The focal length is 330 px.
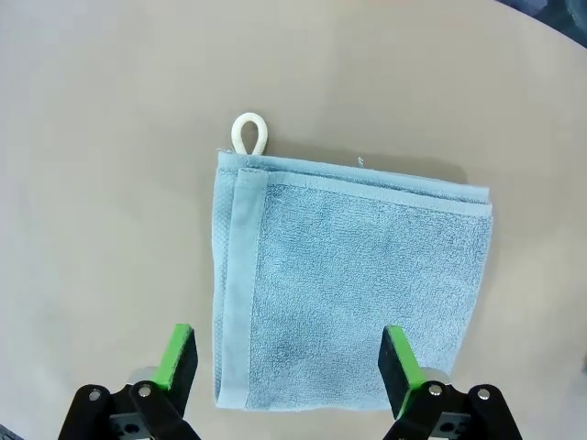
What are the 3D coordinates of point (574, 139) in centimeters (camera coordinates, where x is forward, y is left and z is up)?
(18.2, -21.4, 6.7)

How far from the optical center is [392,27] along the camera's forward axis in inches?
6.87

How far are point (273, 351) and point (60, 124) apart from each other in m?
0.236

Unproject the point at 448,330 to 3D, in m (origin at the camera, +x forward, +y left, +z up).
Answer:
(0.218, -0.113, -0.076)

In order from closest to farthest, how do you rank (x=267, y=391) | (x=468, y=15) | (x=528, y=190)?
(x=468, y=15) < (x=528, y=190) < (x=267, y=391)

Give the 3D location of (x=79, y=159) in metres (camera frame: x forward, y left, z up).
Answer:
(0.206, 0.160, 0.050)

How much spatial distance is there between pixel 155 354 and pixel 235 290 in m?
0.106

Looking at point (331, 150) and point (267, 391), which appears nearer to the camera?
point (331, 150)

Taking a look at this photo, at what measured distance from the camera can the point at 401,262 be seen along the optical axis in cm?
20.6

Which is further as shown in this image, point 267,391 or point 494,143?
point 267,391

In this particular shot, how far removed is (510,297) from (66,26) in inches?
16.04

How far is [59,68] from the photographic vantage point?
0.187 meters

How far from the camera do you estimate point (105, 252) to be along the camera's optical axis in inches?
8.84

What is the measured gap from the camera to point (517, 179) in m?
0.194

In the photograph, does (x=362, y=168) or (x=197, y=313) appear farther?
(x=197, y=313)

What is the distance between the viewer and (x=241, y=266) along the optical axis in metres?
0.210

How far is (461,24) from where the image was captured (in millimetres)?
169

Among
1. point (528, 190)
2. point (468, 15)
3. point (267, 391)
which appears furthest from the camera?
point (267, 391)

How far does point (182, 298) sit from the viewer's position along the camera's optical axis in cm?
23.0

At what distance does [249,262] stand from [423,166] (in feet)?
0.415

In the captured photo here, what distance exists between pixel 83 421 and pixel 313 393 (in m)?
0.197

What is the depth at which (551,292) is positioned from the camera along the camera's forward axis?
216mm

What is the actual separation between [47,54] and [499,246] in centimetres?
37.7
